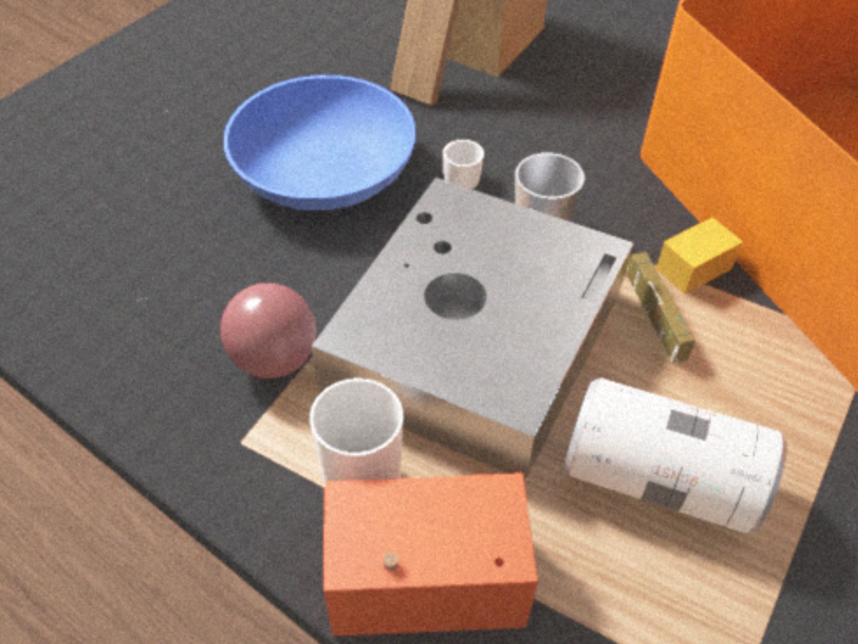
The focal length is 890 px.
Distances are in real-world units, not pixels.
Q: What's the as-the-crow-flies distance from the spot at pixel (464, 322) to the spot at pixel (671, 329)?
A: 16cm
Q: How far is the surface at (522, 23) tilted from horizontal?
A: 90°
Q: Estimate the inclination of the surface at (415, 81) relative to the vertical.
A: 24°
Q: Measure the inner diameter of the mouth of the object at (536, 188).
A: 5cm
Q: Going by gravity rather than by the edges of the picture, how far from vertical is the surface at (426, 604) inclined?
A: 0°
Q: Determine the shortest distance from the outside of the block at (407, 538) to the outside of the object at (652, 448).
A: 4cm
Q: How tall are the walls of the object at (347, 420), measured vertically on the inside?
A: 7cm
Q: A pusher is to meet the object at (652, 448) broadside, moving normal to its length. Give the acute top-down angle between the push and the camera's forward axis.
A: 21°
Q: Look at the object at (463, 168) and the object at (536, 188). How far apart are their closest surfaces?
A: 5cm
